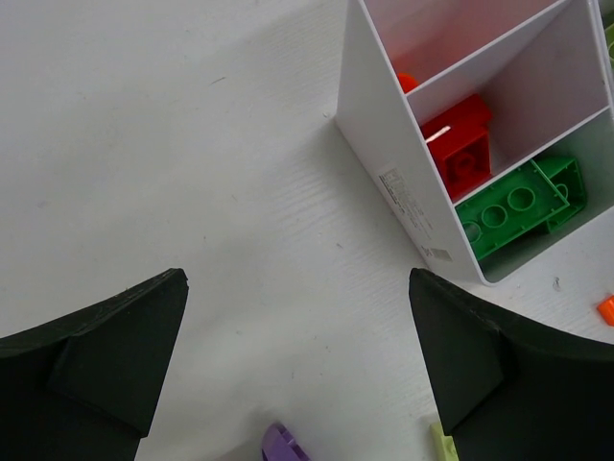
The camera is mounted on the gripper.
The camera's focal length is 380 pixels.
Measured from the fingertips, the purple lego brick is 5.0 inches away.
